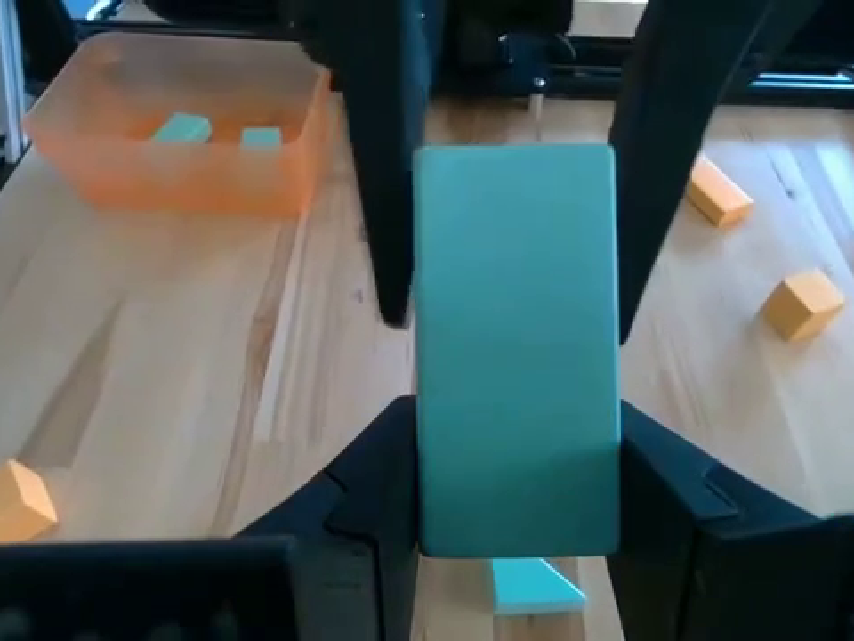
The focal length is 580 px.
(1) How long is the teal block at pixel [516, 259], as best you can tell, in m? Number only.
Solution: 0.06
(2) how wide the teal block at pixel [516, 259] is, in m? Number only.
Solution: 0.03
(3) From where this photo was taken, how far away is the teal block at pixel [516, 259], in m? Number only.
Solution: 0.08
